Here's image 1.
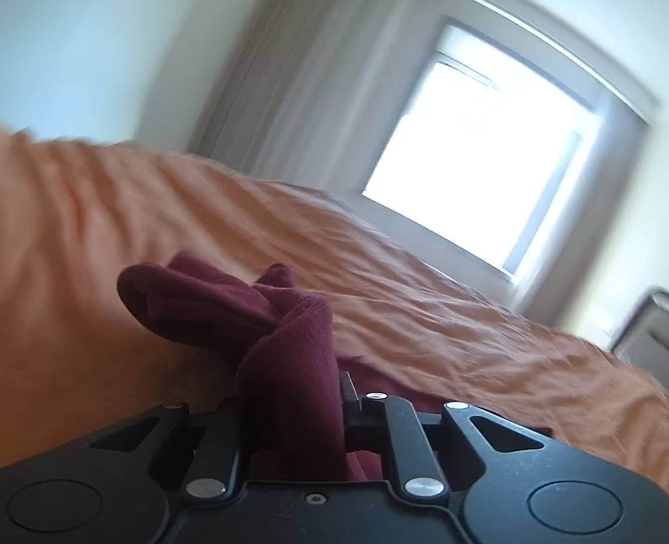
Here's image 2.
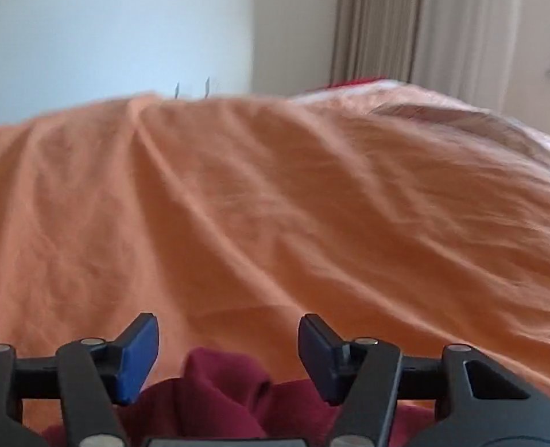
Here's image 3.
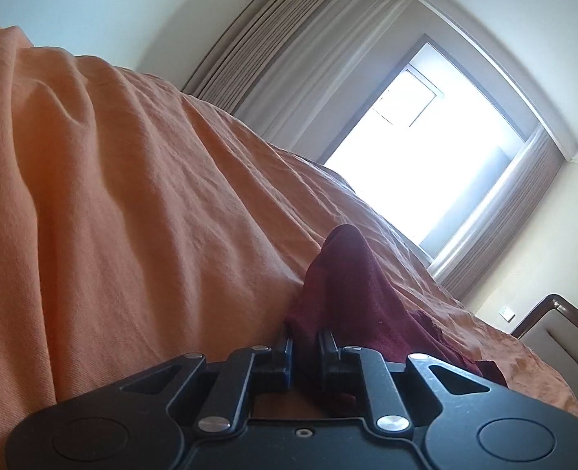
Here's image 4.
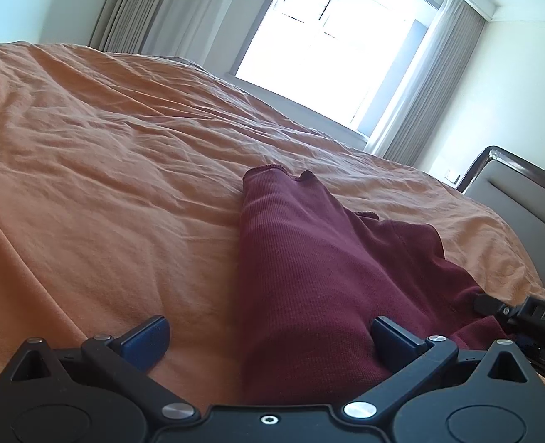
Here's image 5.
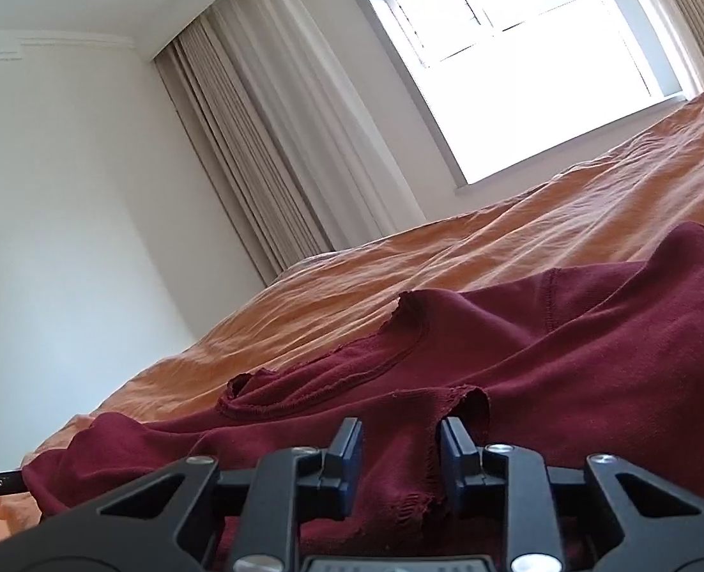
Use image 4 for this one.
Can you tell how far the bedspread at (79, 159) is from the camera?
0.21 m.
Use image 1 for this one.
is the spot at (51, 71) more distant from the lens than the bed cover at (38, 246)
yes
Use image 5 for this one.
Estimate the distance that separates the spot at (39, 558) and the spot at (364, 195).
Just about 2.64 m.
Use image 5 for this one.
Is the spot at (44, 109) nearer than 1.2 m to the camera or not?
no
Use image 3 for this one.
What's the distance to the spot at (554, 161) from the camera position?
About 2.08 m.
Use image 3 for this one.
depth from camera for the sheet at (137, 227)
The camera is 0.12 m from the sheet at (137, 227).
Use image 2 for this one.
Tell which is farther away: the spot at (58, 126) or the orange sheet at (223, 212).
The spot at (58, 126) is farther.
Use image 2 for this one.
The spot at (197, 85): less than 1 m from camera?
no
